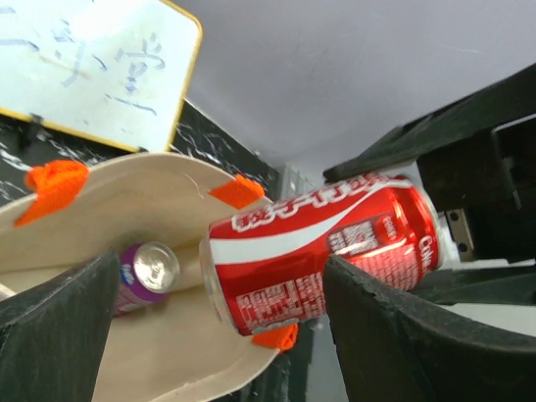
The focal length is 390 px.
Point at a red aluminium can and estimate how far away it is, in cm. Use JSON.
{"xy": [264, 256], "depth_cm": 18.0}
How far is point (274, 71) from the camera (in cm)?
68.4
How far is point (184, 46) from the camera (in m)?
0.55
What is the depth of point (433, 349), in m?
0.07
